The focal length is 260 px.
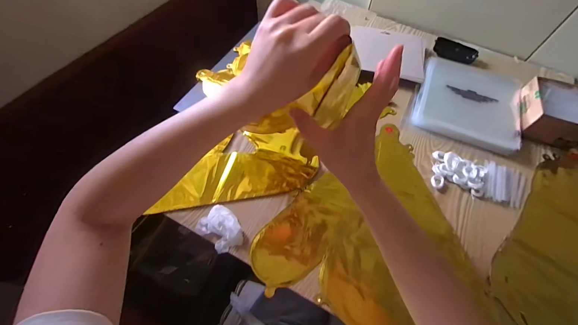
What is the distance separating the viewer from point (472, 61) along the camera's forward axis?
27.26 inches

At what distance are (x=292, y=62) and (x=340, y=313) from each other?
14.93 inches

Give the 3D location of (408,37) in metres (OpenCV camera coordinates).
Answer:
(0.319, -0.334, 0.684)

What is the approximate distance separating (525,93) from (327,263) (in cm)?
60.1

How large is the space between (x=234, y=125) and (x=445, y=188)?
456 millimetres

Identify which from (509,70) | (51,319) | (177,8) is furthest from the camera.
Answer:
(177,8)

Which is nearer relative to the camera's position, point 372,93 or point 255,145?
point 372,93

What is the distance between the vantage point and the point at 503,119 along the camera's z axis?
58.1 cm

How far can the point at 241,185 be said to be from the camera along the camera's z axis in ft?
1.657

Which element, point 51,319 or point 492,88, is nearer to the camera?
point 51,319

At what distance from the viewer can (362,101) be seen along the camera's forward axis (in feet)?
0.817

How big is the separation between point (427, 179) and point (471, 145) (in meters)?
0.146

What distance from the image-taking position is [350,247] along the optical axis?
1.488ft

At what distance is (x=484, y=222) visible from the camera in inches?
19.17

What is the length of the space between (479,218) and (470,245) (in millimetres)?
60

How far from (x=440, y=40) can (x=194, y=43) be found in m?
0.864

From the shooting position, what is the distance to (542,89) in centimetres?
56.3

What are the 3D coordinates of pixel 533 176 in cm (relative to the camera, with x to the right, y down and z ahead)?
(51.0, 2.9, 53.7)

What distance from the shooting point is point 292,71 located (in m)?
0.228

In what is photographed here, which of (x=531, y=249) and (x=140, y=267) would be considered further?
(x=140, y=267)

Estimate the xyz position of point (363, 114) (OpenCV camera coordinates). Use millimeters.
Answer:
(73, -47, 252)

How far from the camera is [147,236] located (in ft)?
2.709

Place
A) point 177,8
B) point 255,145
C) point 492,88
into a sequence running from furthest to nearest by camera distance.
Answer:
point 177,8 > point 492,88 > point 255,145
